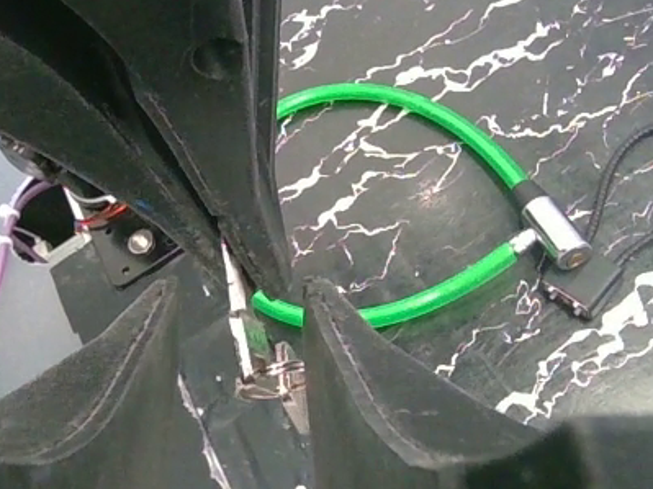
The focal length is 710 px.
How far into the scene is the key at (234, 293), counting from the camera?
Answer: The range from the camera to the key at (234, 293) is 0.162 m.
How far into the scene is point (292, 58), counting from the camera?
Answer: The range from the camera to point (292, 58) is 0.562 m.
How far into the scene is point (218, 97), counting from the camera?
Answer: The range from the camera to point (218, 97) is 0.114 m.
